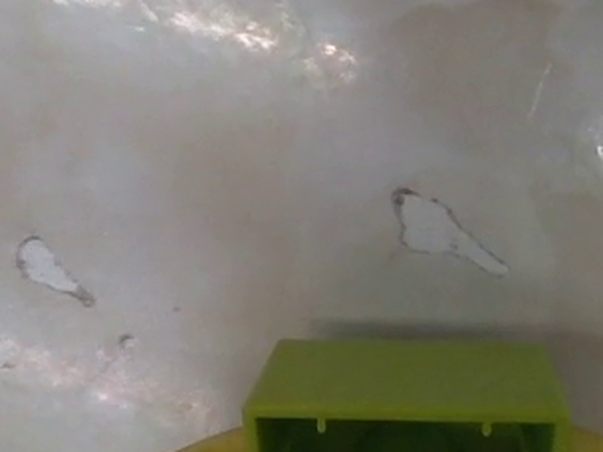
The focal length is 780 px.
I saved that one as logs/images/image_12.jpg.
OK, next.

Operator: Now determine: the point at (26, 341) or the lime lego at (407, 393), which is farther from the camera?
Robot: point at (26, 341)
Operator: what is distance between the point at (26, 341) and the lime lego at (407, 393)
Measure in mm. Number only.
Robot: 58
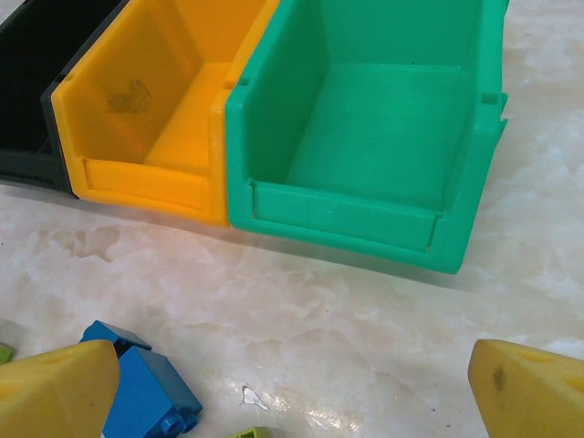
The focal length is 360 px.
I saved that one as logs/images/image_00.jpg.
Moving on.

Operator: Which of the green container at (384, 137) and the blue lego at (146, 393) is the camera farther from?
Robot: green container
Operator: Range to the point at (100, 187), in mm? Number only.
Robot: 230
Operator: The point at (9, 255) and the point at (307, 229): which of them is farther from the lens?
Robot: point at (9, 255)
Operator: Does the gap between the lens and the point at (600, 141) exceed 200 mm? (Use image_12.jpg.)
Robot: No
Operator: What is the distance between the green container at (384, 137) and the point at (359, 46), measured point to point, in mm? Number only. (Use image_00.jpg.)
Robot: 80
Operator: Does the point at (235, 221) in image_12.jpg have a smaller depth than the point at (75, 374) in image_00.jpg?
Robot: No
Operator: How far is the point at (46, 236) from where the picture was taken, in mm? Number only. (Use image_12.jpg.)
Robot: 108
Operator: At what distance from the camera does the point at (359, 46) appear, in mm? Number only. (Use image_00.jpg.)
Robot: 268
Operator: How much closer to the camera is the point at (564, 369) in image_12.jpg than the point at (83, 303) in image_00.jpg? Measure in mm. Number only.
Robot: 136
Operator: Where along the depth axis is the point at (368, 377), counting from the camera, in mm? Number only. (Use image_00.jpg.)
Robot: 176
